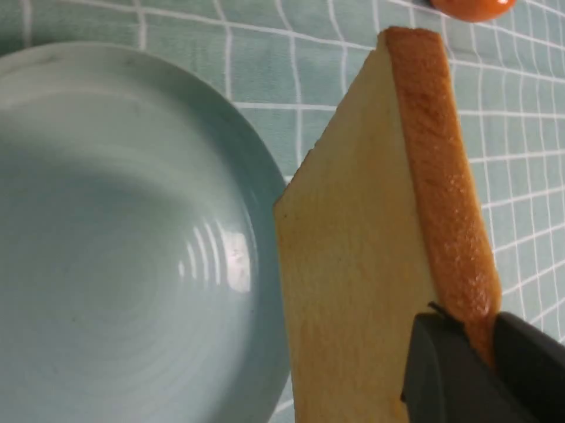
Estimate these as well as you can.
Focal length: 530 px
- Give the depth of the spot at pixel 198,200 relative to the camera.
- In camera coordinates, the spot at pixel 198,200 has a depth of 26.4 cm.
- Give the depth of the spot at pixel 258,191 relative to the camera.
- In camera coordinates, the spot at pixel 258,191 has a depth of 29.1 cm.
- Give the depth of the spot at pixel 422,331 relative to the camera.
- In camera coordinates, the spot at pixel 422,331 has a depth of 10.7 cm.
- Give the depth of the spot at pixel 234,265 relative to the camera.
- In camera coordinates, the spot at pixel 234,265 has a depth of 28.3 cm.
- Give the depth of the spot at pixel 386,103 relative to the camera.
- In camera coordinates, the spot at pixel 386,103 has a depth of 14.1 cm.
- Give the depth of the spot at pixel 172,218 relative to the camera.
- In camera coordinates, the spot at pixel 172,218 has a depth of 25.0 cm.
